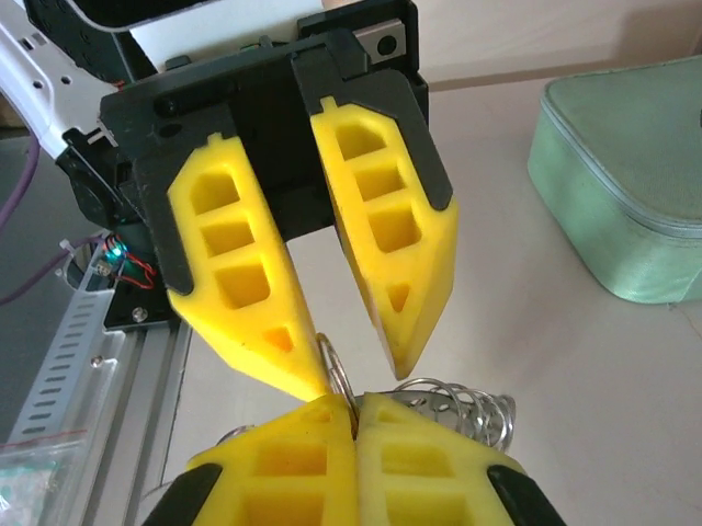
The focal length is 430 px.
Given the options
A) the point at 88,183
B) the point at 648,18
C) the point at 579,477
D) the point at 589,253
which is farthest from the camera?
the point at 648,18

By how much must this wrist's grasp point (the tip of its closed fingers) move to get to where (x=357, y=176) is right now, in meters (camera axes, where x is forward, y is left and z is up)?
(0.009, -0.001, 0.054)

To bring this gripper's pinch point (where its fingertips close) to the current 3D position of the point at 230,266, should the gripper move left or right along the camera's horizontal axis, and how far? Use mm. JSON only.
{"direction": "left", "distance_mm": 27}

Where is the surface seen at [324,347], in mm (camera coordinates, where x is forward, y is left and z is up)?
(94, 5, -19)

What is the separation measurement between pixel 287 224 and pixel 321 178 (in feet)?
0.069

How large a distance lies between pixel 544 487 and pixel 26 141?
78.5 centimetres

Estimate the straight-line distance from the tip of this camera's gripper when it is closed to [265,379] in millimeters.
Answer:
21

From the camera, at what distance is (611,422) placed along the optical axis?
0.295 m

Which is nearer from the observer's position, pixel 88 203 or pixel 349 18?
pixel 349 18

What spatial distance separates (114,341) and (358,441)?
378 millimetres

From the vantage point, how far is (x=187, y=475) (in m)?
0.061

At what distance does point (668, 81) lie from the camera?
410 mm

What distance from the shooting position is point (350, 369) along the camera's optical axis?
0.342m

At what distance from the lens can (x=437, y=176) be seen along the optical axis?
10.1 cm

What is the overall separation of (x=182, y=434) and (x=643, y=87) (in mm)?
510

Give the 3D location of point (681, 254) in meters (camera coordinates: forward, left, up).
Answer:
(0.307, -0.240, 0.006)

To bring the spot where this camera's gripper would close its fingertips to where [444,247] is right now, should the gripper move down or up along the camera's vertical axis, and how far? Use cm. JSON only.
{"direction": "up", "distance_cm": 3.7}

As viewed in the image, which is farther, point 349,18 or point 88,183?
point 88,183

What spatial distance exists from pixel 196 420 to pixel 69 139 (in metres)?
0.231

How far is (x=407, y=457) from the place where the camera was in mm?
72

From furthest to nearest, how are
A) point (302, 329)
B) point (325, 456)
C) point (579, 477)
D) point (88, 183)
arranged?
point (88, 183) → point (579, 477) → point (302, 329) → point (325, 456)

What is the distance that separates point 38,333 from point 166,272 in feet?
1.304

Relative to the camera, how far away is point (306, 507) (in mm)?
59

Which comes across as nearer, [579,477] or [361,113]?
[361,113]

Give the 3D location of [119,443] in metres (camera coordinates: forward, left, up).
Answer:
(0.321, 0.173, -0.136)

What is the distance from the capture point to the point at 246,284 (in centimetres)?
10.0

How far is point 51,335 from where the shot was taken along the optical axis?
0.396m
